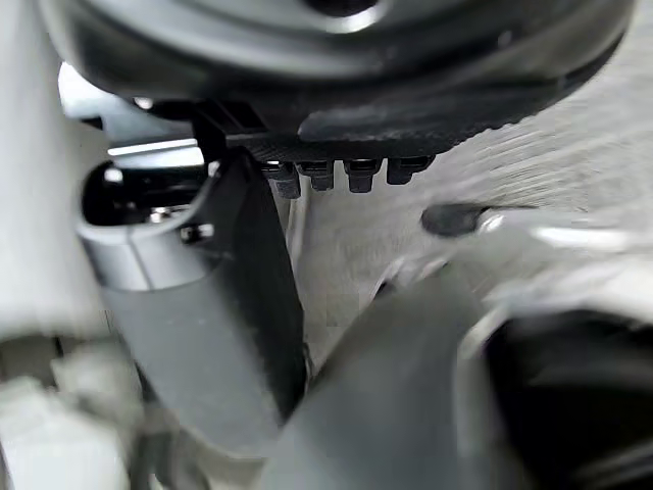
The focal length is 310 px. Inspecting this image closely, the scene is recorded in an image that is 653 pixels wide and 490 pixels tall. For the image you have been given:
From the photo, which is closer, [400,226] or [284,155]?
[284,155]

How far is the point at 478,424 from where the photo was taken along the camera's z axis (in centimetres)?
7.4

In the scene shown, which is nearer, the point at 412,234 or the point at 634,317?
the point at 634,317

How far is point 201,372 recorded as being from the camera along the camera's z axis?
59 mm

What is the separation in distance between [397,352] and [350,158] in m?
0.060

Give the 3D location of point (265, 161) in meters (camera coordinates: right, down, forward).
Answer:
(-0.018, -0.025, 0.086)

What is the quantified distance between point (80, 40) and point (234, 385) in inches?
2.42

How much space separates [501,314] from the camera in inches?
3.97

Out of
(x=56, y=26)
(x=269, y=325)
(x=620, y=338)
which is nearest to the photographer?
(x=56, y=26)

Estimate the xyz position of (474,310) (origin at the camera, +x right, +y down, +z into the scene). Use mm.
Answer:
(49, 21, 106)

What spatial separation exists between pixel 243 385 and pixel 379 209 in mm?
641

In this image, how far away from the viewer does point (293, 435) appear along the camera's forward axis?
0.078 metres

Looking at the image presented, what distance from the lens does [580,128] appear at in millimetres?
522

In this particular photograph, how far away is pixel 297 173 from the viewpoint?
0.384ft

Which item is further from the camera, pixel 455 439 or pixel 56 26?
pixel 455 439

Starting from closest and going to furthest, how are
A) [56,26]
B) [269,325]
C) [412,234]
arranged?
1. [56,26]
2. [269,325]
3. [412,234]

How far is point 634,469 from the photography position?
0.065 m

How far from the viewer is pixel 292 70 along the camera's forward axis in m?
0.043

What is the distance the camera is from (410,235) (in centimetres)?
65.7

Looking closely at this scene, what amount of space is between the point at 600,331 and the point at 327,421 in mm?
91

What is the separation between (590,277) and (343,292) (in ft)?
2.043

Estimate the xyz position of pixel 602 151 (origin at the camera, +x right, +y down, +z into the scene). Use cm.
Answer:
(45.4, -16.5, 51.3)
